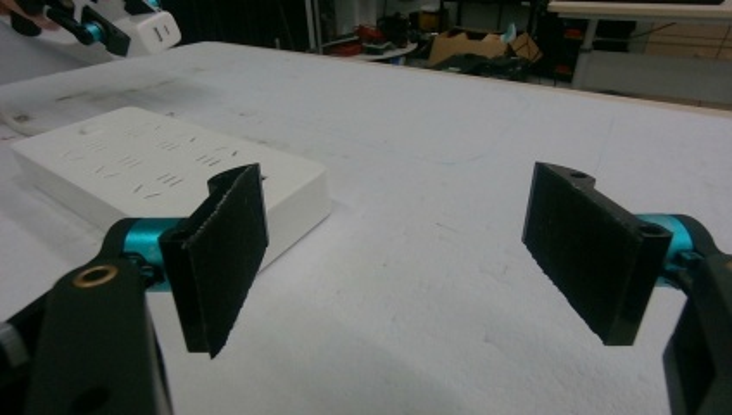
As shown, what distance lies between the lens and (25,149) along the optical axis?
242mm

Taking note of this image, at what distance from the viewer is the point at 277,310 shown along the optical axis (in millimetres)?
164

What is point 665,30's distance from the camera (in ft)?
6.284

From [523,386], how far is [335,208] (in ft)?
0.441

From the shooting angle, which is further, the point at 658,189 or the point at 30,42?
the point at 30,42

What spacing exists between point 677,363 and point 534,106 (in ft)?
1.063

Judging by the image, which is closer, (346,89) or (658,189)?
(658,189)

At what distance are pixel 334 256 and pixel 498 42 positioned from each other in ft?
7.887

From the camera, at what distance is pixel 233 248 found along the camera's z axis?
0.088 meters

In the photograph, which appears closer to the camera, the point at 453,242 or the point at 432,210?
the point at 453,242

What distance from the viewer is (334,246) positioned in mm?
197

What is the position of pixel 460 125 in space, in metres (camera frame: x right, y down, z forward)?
(0.080, -0.069, 0.320)

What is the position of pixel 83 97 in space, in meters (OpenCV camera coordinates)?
(-0.324, -0.126, 0.428)

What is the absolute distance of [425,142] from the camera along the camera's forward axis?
29.3cm

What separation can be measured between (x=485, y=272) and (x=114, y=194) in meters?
0.191

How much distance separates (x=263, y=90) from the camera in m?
0.421

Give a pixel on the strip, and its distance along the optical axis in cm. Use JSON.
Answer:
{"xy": [156, 170], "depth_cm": 21.1}

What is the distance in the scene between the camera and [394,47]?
2.843 meters
